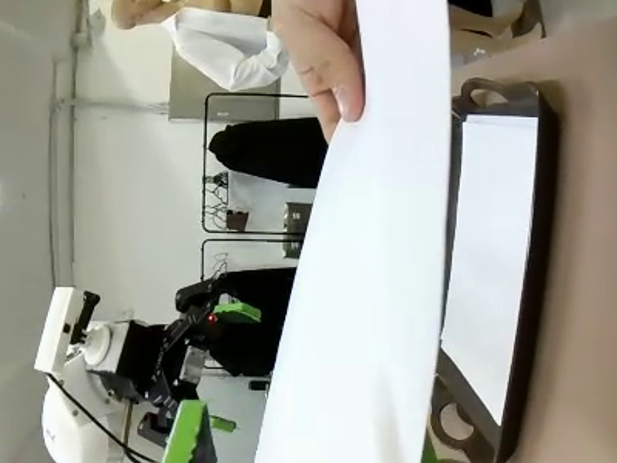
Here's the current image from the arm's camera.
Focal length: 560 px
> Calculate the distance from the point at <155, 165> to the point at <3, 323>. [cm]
Just about 174.6 centimeters.
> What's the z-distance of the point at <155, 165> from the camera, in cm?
Around 430.4 centimeters.
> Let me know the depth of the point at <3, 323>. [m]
Maybe 3.157 meters.
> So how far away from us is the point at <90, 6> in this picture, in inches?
About 161.1 inches.
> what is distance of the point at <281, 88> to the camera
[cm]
It's about 420.2 centimeters away.
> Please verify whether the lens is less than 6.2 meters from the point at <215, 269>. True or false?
True.
